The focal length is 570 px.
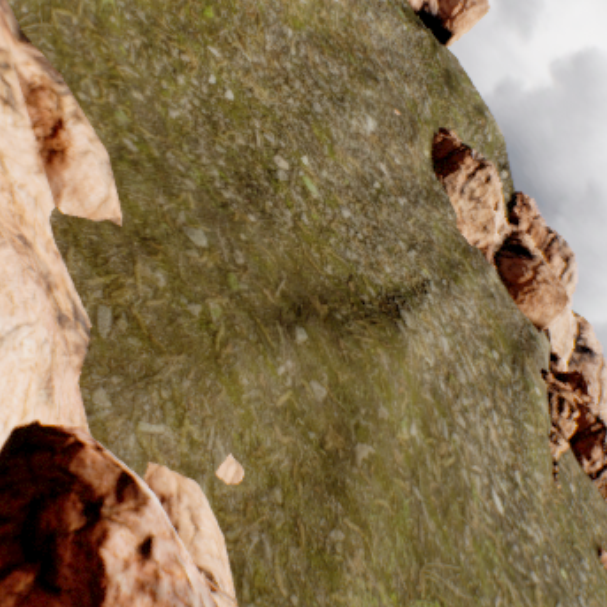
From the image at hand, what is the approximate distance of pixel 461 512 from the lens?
31.1 m

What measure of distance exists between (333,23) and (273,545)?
5130 cm

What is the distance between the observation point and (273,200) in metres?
33.4

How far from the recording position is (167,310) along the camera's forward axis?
2127cm

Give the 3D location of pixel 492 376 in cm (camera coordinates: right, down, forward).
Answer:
(1444, 523, 4406)

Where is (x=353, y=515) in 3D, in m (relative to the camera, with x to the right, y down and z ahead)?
(1.96, 8.09, 23.47)

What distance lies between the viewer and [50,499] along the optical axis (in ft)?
36.2

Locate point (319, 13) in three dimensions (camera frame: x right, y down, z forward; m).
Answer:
(1.61, -28.72, 52.44)

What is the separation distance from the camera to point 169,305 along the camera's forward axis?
21.5m

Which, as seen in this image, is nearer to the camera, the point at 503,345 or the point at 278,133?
the point at 278,133

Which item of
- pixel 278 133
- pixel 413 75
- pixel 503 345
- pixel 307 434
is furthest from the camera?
pixel 413 75

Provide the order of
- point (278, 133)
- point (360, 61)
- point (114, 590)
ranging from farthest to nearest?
point (360, 61)
point (278, 133)
point (114, 590)

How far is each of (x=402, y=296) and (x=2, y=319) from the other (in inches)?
1174

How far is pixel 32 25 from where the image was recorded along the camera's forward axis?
24.1 m

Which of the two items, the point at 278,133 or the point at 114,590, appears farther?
the point at 278,133

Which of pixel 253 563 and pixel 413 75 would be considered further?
pixel 413 75

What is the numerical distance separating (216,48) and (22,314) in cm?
3080

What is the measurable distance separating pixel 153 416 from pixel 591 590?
35.3m

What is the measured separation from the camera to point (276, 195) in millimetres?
34007

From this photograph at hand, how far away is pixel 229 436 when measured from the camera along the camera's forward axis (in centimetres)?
2060

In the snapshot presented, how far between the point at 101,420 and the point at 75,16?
20.8m

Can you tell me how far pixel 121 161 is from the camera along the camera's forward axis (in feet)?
81.2

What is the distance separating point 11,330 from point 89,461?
9.81 feet
